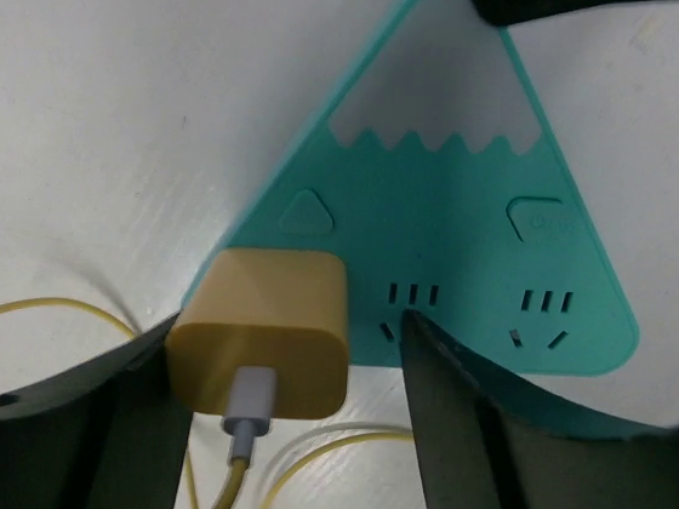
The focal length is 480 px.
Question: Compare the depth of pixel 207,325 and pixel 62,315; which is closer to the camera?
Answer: pixel 207,325

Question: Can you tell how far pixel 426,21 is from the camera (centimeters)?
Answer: 11.8

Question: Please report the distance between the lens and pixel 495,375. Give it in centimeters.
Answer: 9.3

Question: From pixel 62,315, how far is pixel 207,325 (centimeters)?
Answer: 11.7

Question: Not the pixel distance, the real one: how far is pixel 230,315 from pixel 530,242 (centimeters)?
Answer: 8.9

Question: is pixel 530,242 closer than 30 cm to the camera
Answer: yes

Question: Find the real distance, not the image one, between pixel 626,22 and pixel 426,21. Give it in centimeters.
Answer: 9.0

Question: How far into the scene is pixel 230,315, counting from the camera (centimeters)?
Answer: 10.7

